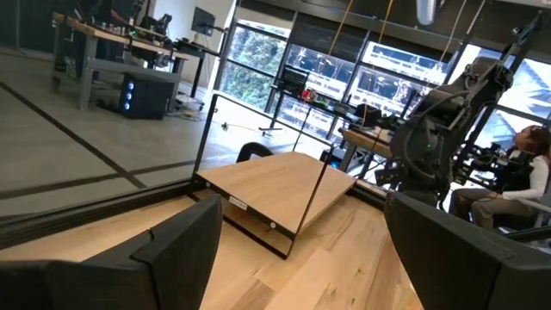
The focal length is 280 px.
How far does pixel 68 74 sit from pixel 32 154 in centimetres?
186.1

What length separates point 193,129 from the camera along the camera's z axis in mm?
3273

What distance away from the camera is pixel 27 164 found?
5.324 ft

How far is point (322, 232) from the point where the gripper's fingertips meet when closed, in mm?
437

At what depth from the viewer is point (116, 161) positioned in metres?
2.011

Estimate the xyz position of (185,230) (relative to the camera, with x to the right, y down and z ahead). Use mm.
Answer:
(-25, 20, 76)

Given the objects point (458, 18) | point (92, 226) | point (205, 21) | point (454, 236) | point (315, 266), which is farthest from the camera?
point (205, 21)

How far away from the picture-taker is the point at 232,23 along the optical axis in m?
4.311

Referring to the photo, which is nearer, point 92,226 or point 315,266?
point 92,226

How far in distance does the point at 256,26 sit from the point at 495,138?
351.9cm

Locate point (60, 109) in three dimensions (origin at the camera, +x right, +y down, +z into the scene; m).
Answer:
(-1.959, -0.428, 2.483)

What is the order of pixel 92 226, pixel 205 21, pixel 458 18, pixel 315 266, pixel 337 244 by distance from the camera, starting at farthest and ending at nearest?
pixel 205 21 > pixel 458 18 > pixel 337 244 > pixel 315 266 > pixel 92 226

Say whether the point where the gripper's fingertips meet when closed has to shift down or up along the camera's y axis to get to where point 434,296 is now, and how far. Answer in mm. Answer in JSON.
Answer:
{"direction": "down", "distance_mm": 19}

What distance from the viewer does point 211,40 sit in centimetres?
426.2

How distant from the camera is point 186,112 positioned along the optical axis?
369.3 centimetres

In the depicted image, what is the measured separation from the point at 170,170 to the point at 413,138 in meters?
2.045

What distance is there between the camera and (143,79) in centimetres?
284.8

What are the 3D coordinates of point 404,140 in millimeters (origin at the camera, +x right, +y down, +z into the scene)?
(213, -28, 469)

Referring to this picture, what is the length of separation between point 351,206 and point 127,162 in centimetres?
187.6

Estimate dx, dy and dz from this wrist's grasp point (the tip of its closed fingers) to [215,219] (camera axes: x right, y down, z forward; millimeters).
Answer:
(-32, 2, -13)

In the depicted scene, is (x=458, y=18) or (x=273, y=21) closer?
(x=458, y=18)

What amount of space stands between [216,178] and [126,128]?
2.546 m

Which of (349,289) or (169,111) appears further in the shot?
(169,111)

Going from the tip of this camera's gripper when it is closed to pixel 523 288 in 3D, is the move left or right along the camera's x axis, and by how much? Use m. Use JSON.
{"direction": "right", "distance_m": 0.035}

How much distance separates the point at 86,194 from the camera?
1.561 metres

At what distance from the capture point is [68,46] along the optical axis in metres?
2.964

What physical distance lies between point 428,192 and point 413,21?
3771mm
